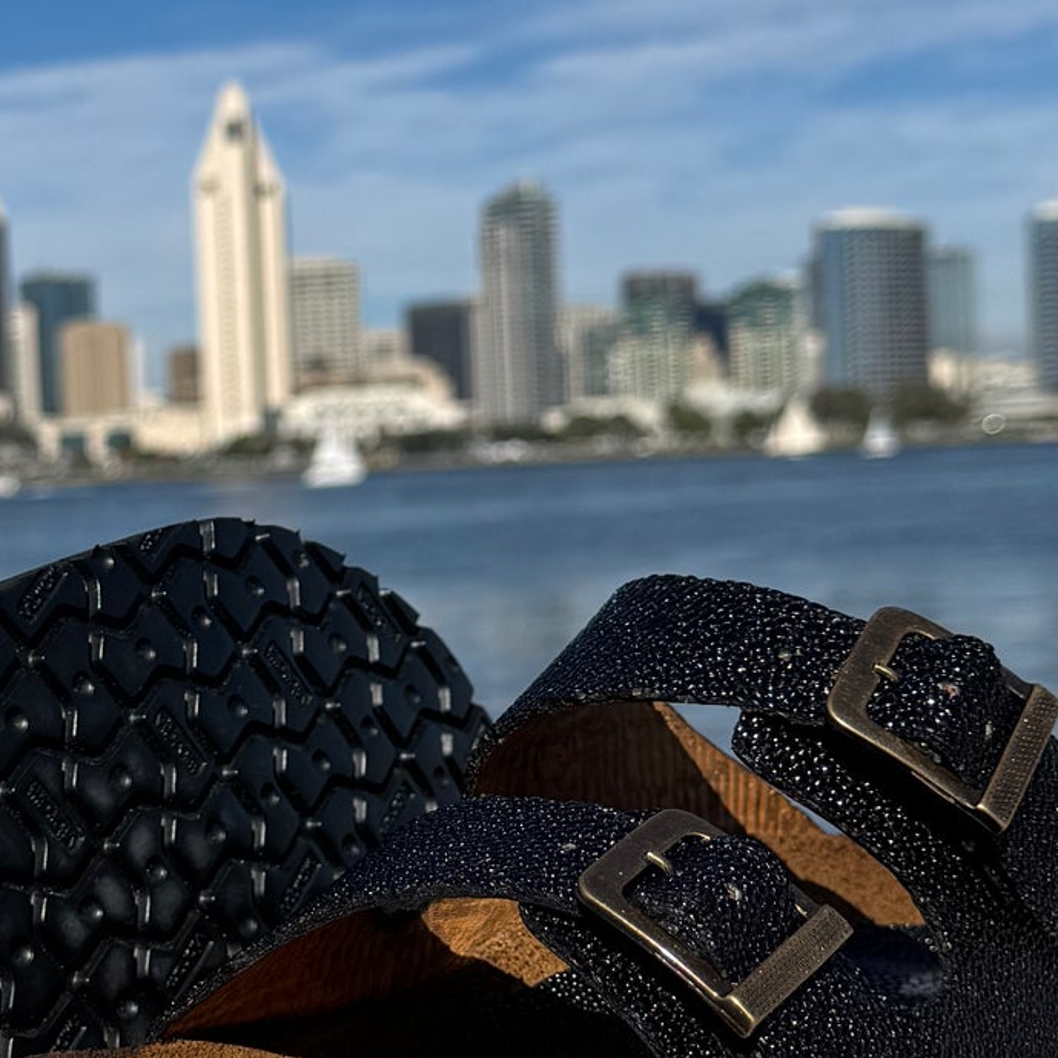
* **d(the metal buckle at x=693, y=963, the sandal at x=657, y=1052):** 0.6 inches
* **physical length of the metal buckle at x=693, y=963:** 1.5 inches
